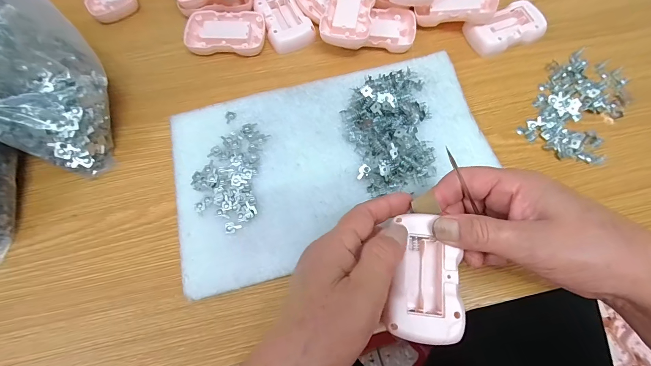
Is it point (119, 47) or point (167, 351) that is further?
point (119, 47)

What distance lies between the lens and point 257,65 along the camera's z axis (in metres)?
0.358

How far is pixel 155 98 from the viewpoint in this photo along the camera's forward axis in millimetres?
345

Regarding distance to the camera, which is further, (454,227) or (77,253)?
(77,253)

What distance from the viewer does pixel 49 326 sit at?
270 millimetres

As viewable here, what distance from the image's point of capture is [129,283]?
280 millimetres

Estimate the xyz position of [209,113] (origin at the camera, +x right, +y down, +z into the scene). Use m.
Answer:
(-0.121, -0.073, 0.327)

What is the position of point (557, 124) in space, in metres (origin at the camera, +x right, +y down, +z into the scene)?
(0.241, -0.060, 0.318)

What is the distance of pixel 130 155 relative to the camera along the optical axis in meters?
0.324

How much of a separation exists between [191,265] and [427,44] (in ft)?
1.129

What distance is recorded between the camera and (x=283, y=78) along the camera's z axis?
34.7 cm

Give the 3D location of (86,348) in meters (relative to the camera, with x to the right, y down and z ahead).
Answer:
(-0.199, 0.138, 0.264)

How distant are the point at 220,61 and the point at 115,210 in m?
0.195

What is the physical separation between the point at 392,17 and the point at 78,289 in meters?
0.426

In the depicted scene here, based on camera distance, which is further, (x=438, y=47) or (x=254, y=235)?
(x=438, y=47)

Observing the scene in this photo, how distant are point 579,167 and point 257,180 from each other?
32.0 centimetres

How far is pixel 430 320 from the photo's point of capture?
205mm

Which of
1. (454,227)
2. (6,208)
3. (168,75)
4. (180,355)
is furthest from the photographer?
(168,75)

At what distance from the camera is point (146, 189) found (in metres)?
0.310

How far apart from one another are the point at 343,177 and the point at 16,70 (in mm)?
305

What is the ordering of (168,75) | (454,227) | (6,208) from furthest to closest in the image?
1. (168,75)
2. (6,208)
3. (454,227)

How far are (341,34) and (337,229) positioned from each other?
22.6 cm

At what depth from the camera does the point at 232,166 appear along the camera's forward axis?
30.4 cm
